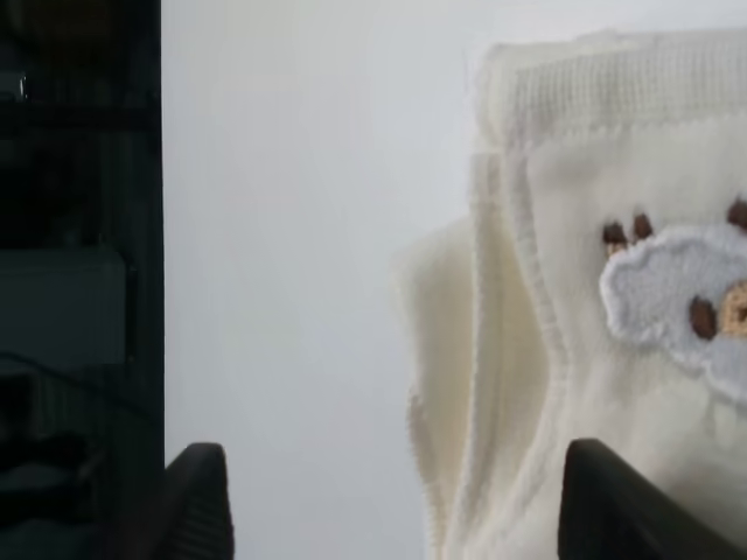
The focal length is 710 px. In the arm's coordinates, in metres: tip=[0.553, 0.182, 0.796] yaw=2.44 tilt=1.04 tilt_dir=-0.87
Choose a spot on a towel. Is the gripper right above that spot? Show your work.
Towel: at (583, 375)
Going straight down, the gripper lands at: (570, 404)
Gap right in the picture ≈ 0.002 m
Gap up in the picture ≈ 0.007 m
Picture right, in the arm's axes = (cos(yaw), sin(yaw)) = (cos(2.44), sin(2.44)) = (-0.764, 0.645)
Picture up, in the arm's axes = (-sin(yaw), cos(yaw)) = (-0.645, -0.764)
Move = gap right · picture right + gap up · picture up = 0.002 · (-0.764, 0.645) + 0.007 · (-0.645, -0.764) = (-0.006, -0.004) m
New position = tip + move = (0.553, 0.182) + (-0.006, -0.004) = (0.547, 0.178) m
Distance to move = √((-0.006)² + (-0.004)²) = 0.007 m
Lined up (within 0.02 m)? 0.007 < 0.02, so yes
